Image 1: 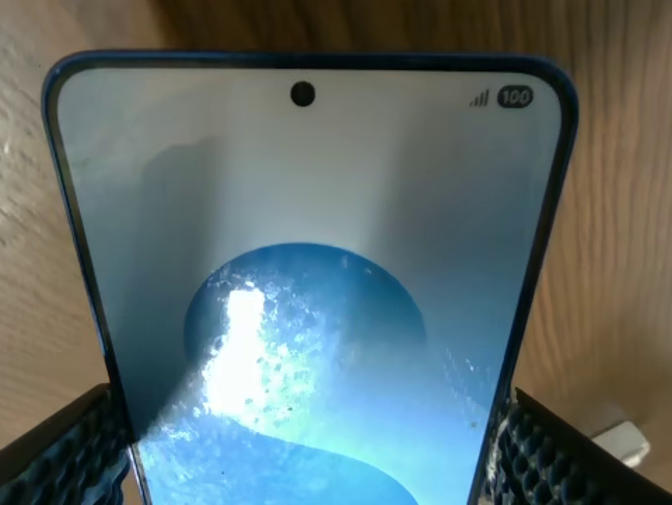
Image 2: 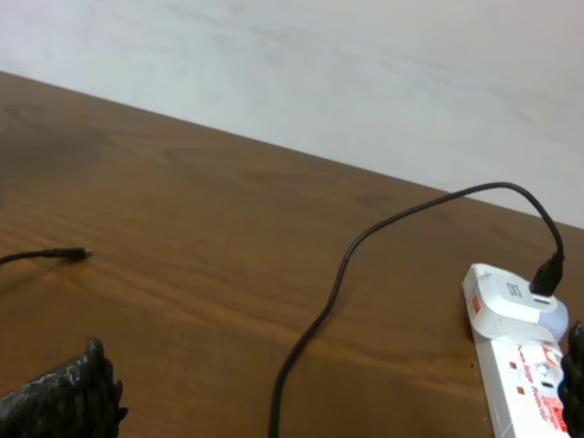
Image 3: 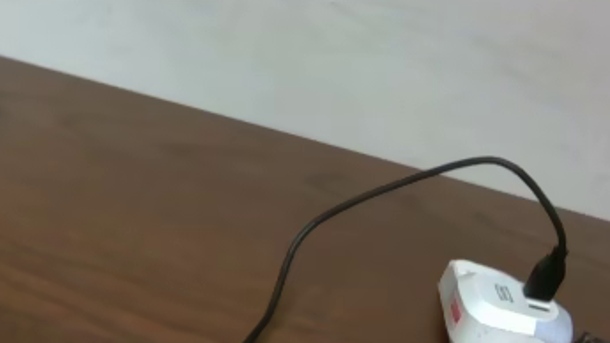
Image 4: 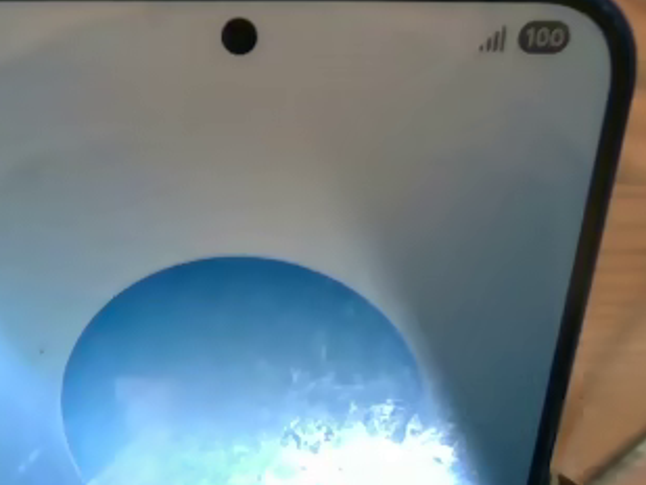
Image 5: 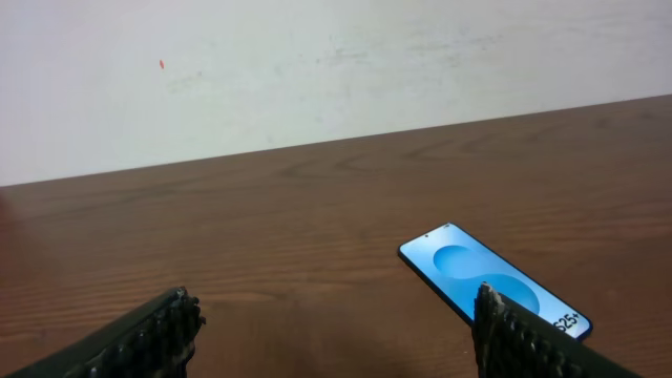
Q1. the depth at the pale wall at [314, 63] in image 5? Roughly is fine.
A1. 554 mm

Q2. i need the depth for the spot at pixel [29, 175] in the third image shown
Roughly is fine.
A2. 431 mm

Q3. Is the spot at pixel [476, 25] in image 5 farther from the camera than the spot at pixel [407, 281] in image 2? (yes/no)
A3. yes

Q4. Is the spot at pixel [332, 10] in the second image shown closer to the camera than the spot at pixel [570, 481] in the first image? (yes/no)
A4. no

